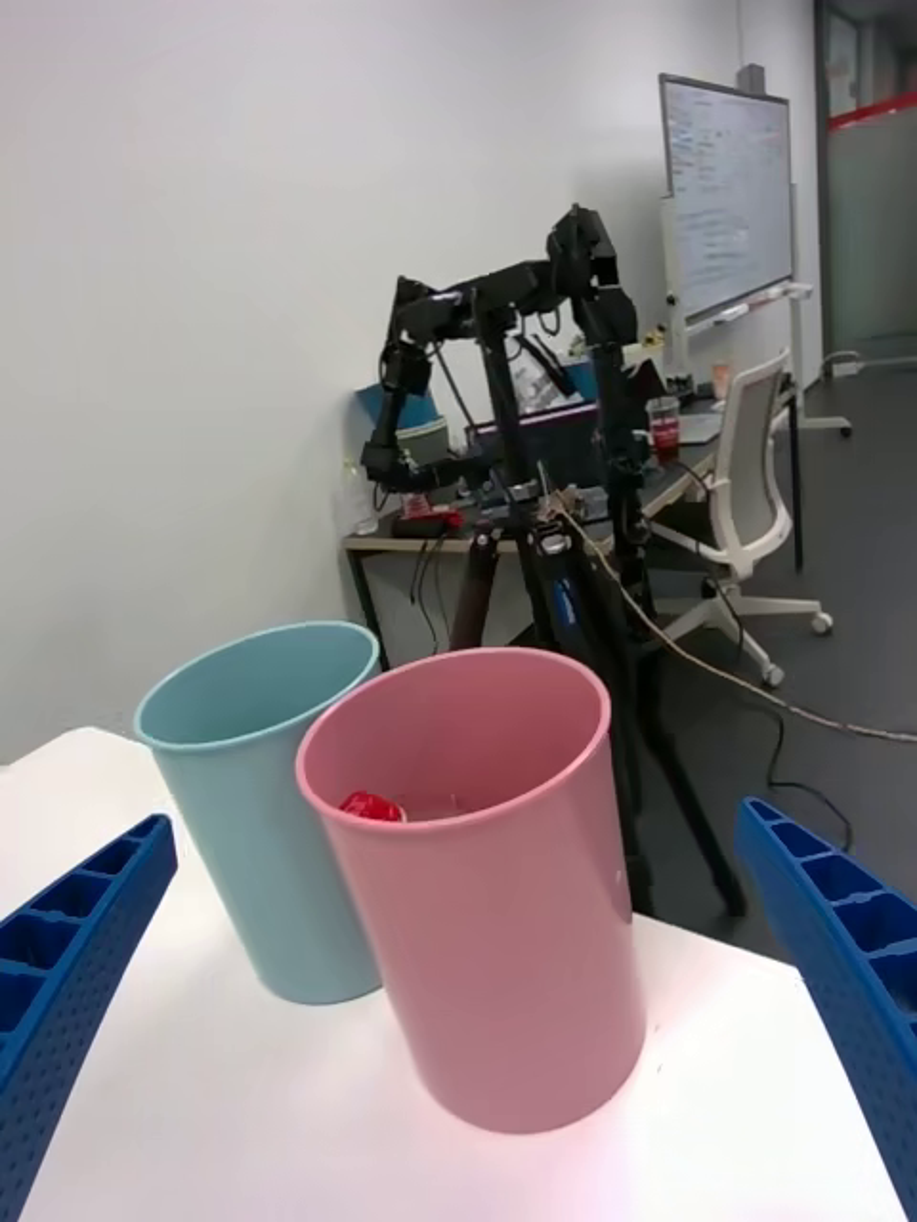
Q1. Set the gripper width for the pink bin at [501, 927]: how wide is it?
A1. About 138 millimetres

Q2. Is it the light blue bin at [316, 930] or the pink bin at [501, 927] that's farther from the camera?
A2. The light blue bin

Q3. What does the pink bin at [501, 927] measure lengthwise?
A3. About 266 millimetres

